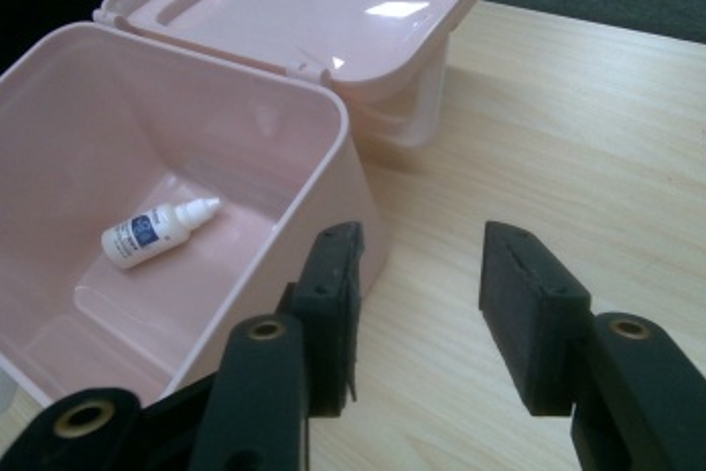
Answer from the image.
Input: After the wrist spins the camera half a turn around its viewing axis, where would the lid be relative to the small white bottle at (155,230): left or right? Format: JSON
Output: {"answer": "left"}
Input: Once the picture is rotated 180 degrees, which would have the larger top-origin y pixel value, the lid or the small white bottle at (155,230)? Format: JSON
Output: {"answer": "the lid"}
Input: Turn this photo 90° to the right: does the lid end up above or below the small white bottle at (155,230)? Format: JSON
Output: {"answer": "below"}
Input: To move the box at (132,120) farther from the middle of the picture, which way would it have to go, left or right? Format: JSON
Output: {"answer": "left"}
